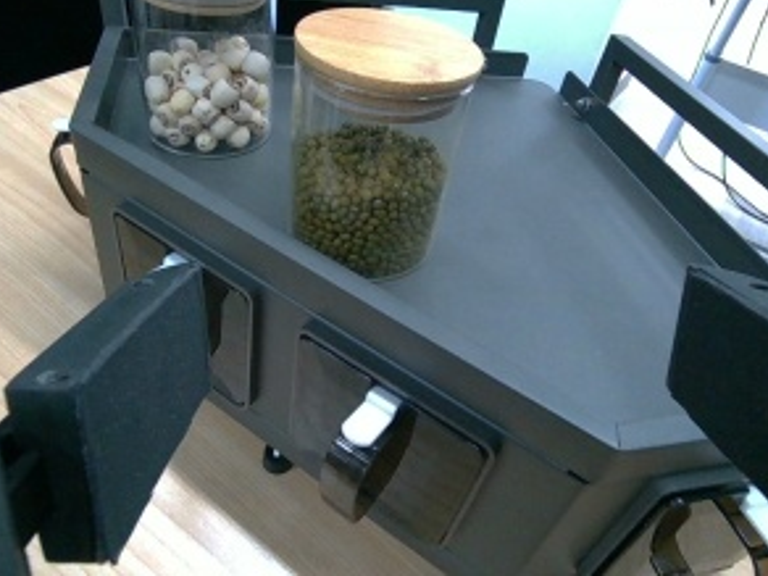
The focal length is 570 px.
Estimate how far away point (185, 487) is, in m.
0.288
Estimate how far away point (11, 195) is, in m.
0.425
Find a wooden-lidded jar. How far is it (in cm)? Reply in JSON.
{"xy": [387, 67], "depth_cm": 18.3}
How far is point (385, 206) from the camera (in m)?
0.209
